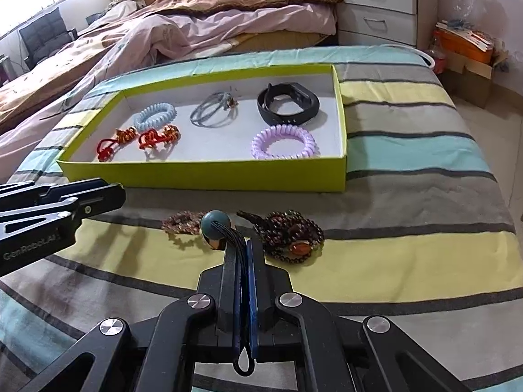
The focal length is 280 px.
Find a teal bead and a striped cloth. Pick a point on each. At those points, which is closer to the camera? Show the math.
Teal bead: at (215, 215), depth: about 12.4 cm
Striped cloth: at (420, 248), depth: about 14.6 cm
Depths: 12.4 < 14.6
Answer: teal bead
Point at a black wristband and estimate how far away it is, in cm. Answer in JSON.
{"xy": [309, 104], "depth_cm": 26.3}
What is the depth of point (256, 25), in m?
0.903
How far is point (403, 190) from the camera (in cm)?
17.8
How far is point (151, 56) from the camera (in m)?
0.778
